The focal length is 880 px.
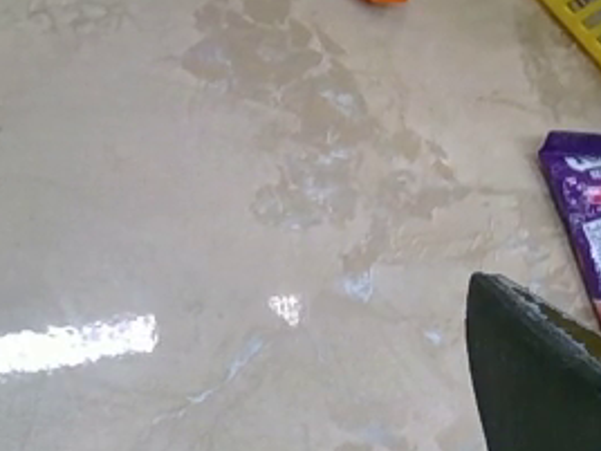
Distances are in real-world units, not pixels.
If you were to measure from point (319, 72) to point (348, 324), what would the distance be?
0.136 meters

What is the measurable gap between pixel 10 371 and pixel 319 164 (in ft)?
0.597

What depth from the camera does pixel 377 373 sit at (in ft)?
1.385

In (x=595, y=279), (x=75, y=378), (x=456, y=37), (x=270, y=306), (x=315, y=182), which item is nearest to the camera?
(x=75, y=378)

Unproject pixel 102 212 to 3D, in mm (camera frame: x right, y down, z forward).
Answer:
(-89, -6, 388)

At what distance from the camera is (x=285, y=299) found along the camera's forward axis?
41.4cm

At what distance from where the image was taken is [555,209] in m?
0.507

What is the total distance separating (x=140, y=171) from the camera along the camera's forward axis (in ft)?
1.319

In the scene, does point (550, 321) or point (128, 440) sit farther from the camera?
point (128, 440)

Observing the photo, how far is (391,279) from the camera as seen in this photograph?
443 mm

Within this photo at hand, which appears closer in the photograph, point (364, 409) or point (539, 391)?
point (539, 391)

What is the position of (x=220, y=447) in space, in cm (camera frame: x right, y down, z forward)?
(-3.4, 9.3, 37.8)

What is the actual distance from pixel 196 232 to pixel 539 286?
19.6 cm

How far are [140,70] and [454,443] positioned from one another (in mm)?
234

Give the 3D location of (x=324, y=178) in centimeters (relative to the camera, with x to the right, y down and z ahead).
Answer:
(1.2, -2.4, 44.5)

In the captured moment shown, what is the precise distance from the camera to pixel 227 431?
381 mm

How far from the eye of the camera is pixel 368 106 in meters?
0.473

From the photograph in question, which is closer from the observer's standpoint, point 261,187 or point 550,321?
point 550,321

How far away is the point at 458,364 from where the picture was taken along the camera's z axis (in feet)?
1.458

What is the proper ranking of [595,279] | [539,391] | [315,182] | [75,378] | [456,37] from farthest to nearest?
[456,37] → [595,279] → [315,182] → [75,378] → [539,391]

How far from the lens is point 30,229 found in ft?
1.216

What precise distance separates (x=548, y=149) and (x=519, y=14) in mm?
100

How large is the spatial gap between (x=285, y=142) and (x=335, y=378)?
0.118 meters
